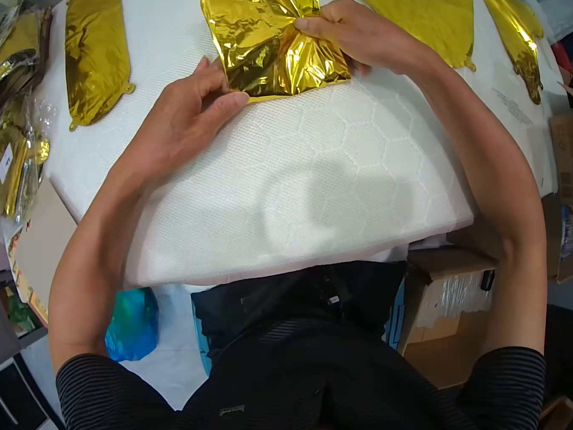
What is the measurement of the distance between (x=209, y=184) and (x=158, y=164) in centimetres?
7.3

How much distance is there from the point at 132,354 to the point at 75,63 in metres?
0.878

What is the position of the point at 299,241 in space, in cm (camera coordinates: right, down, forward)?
(1.4, 2.8, 28.0)

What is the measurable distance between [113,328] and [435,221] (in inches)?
36.16

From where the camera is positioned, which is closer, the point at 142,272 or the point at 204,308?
the point at 142,272

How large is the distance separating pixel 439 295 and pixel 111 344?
1.136 meters

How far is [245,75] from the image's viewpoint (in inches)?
9.29

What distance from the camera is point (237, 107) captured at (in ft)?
0.789

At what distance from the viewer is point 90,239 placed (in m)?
0.191

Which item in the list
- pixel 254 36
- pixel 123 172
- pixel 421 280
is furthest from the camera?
pixel 421 280

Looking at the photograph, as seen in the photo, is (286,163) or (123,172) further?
(286,163)

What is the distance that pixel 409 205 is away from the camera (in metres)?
0.279

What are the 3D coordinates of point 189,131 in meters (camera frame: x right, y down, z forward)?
(-0.084, -0.074, 0.210)

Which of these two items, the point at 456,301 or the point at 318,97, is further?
the point at 456,301

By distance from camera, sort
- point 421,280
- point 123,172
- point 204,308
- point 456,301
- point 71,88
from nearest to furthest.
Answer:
point 123,172 → point 71,88 → point 204,308 → point 421,280 → point 456,301

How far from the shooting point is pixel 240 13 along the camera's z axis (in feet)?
0.687

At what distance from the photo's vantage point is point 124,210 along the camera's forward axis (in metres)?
0.212

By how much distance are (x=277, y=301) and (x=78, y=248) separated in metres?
0.337

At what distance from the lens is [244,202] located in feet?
0.908

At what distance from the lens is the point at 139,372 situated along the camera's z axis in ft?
3.105

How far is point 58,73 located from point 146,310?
89.2cm

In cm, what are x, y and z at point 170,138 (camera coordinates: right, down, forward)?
(-9.8, -6.7, 20.1)

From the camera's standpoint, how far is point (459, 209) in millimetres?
281
